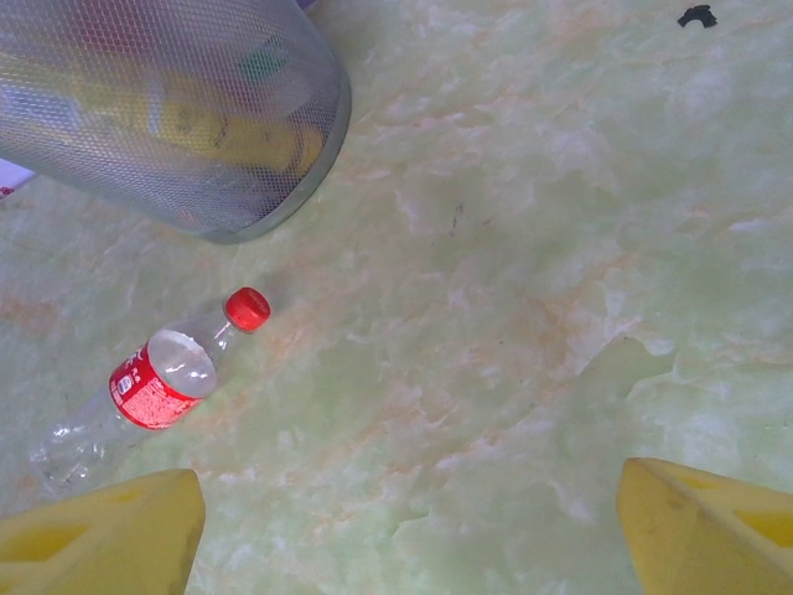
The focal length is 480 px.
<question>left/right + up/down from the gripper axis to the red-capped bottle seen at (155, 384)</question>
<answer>left 17.8 cm / down 12.9 cm</answer>
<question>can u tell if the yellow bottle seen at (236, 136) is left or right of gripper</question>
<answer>left</answer>
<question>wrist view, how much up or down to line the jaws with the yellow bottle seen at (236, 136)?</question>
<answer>up 3.4 cm</answer>
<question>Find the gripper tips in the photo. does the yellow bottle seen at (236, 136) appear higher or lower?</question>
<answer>higher</answer>
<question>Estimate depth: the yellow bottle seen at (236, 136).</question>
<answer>33.0 cm</answer>
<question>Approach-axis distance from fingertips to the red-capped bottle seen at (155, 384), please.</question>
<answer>21.8 cm</answer>
